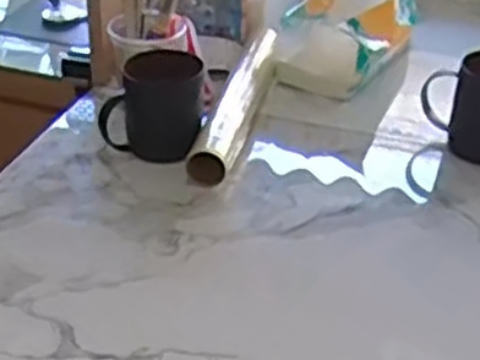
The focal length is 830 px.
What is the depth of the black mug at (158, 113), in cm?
88.4
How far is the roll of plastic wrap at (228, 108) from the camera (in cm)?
94.2
